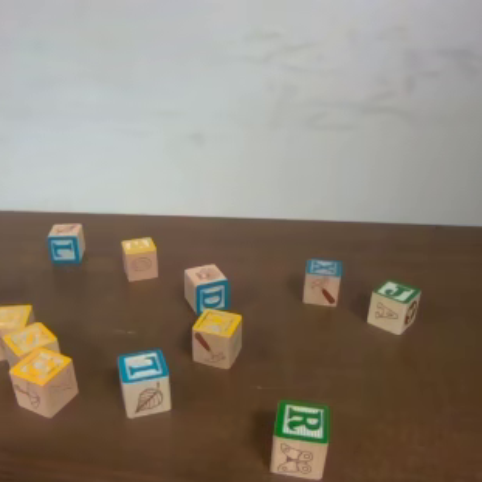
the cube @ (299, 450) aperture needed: 1.1 inches
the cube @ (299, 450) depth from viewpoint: 11.1 inches
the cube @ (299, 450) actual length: 1.6 inches
